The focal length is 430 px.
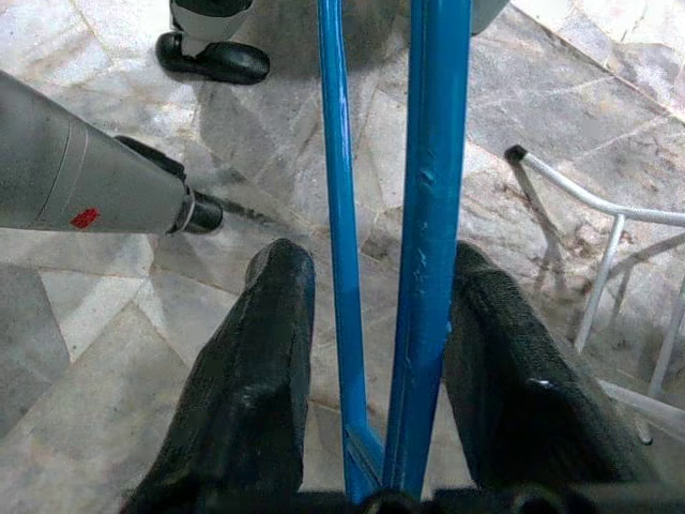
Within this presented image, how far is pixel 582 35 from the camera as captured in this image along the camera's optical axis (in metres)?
0.882

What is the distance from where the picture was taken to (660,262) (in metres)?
0.946

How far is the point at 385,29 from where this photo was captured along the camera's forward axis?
30.82 inches

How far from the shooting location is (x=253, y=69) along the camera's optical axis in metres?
0.726

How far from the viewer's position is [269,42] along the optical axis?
2.432 feet

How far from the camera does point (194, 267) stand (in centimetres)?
74.5

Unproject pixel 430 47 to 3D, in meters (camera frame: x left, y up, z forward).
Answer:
(-0.012, 0.028, 0.060)

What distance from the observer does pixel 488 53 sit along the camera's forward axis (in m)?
0.841

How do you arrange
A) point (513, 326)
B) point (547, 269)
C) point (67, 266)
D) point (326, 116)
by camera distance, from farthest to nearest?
point (547, 269) → point (67, 266) → point (326, 116) → point (513, 326)

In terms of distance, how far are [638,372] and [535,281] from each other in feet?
1.097

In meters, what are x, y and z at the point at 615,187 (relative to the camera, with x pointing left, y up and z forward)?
(-0.582, 0.138, 0.916)

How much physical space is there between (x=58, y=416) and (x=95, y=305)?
19.9 cm

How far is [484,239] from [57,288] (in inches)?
30.22

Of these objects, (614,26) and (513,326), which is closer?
(513,326)

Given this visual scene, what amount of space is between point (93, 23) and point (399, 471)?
0.844 m

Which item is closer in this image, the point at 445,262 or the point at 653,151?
the point at 445,262

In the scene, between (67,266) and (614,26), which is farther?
(614,26)

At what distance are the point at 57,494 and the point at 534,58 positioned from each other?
46.85 inches

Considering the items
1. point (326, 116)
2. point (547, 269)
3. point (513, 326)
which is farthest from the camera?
point (547, 269)

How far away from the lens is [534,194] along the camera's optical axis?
874mm

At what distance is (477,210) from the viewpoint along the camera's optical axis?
0.850m

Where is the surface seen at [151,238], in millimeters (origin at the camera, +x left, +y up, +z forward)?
(319, 25, 728)
